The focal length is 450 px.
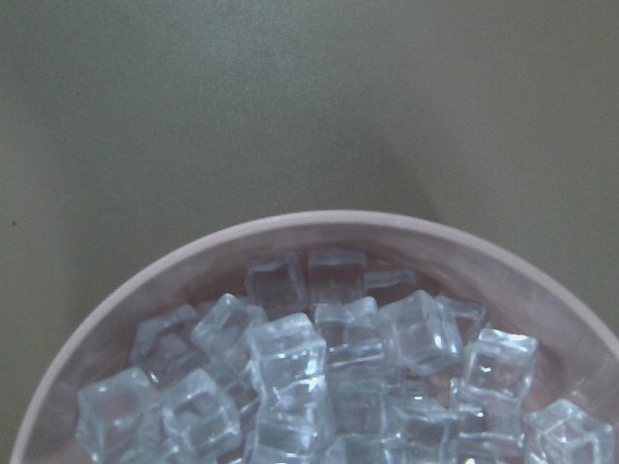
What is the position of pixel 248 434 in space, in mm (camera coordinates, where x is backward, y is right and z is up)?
(-155, -22, -71)

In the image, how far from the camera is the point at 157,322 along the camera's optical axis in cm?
16.2

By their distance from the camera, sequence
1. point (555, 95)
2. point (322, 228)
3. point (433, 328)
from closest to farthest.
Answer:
point (322, 228) → point (433, 328) → point (555, 95)

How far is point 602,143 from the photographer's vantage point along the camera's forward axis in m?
0.217

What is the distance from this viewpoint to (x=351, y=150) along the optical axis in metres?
0.222

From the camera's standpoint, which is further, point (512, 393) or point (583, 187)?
point (583, 187)

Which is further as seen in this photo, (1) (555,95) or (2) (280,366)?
(1) (555,95)

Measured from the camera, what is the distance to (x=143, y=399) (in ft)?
0.512

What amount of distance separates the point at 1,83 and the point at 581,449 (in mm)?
299

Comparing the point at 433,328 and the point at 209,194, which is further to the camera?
the point at 209,194

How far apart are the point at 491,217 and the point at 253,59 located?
0.142 meters

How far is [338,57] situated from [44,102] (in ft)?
0.495

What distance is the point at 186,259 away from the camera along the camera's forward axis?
0.131 metres

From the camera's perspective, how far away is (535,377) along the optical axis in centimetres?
16.4

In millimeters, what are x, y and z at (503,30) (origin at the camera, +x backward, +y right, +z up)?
(-217, 93, 97)

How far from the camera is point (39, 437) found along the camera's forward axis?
0.136 meters

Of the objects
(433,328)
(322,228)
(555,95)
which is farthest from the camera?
(555,95)

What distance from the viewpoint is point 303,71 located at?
22.1 cm

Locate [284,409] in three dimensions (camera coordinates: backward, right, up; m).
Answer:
(-0.151, -0.009, -0.060)

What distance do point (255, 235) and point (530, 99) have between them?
16.4 centimetres

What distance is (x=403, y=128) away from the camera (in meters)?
0.220

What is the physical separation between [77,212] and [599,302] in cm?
26.6

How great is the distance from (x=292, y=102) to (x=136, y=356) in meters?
0.136
